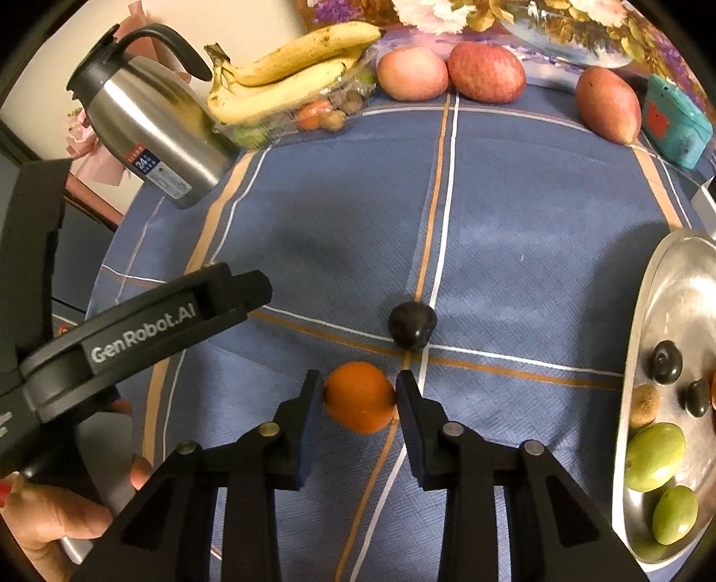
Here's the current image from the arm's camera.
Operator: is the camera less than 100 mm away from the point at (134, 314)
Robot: yes
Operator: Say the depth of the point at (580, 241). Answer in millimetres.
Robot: 130 mm
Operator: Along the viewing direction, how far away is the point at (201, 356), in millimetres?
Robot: 204 mm
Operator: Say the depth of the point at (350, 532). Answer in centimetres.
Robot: 12.5 cm
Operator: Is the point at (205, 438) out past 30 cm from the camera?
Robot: no
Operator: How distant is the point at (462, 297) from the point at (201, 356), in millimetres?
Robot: 205 mm
